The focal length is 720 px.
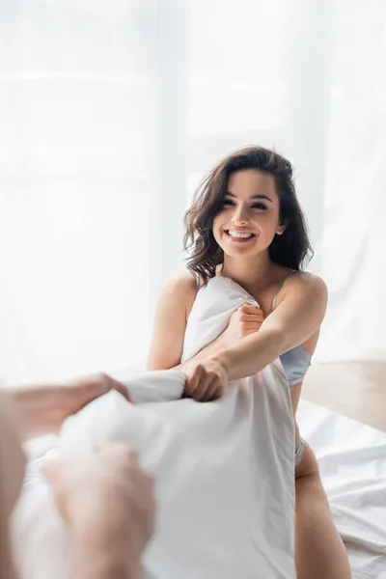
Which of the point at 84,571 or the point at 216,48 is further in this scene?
the point at 216,48

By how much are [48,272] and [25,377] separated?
0.35m

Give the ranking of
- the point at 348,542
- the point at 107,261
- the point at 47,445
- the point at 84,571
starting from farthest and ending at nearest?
1. the point at 107,261
2. the point at 348,542
3. the point at 47,445
4. the point at 84,571

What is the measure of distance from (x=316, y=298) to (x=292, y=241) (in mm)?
188

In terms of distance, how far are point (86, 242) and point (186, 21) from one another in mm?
844

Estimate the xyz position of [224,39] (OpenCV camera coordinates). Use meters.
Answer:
(0.11, -0.89, 2.54)

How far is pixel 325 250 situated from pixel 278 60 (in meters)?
0.75

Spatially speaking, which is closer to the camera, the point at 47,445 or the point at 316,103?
the point at 47,445

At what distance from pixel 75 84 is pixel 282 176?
0.98 meters

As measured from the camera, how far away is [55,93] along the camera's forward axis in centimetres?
219

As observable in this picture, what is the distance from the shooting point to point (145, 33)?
2.39 meters

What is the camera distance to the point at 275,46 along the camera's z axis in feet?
8.51

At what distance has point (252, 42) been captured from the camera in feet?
8.45

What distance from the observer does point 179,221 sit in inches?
104

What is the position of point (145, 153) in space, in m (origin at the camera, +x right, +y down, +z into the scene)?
(-0.17, -0.47, 2.51)

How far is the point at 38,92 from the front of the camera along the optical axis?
2.15 meters

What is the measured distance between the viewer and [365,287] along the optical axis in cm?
280

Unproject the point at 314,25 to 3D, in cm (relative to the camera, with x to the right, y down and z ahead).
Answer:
(43, -94, 257)

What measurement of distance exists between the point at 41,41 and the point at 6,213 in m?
0.52

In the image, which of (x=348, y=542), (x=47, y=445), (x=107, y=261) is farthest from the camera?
(x=107, y=261)

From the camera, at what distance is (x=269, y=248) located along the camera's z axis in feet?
5.30

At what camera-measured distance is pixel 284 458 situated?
118cm

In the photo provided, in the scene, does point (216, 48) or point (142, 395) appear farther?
point (216, 48)
